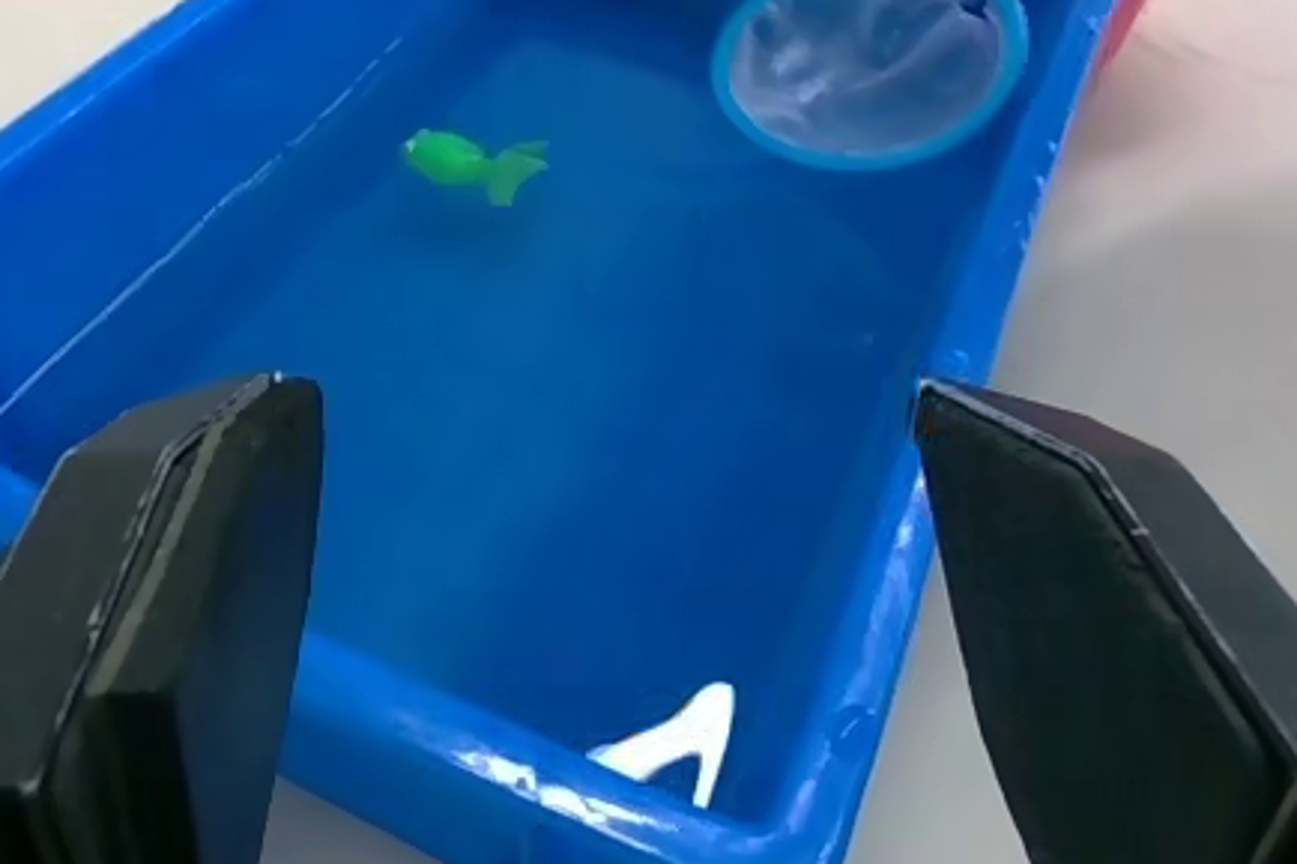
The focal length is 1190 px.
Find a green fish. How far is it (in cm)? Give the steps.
Location: (443, 156)
Opposite edges: (409, 161), (533, 175)
Size in the image = √((533 − 409)² + (175 − 161)²) = 125 px
True size ≈ 3.3 cm
Distance from the camera = focal length × true size / size in the image = 1190 × 3.3 / 125 = 31.4 cm
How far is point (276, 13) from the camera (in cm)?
27.4
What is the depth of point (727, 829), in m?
0.14
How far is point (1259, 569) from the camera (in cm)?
6.6
